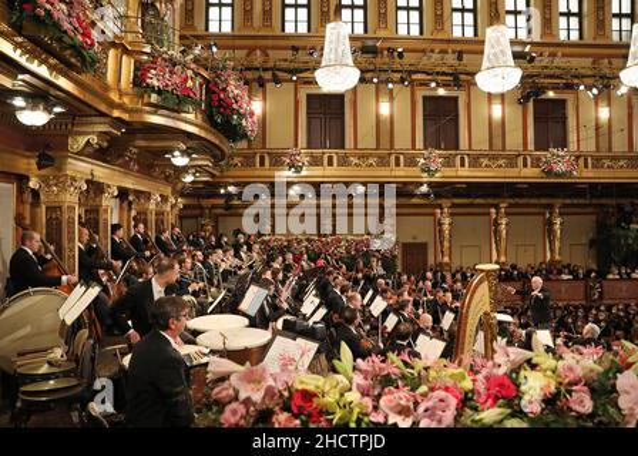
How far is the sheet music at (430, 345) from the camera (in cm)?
409.8
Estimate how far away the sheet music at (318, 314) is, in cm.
577.0
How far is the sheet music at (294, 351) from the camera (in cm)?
249.8
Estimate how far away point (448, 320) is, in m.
6.391
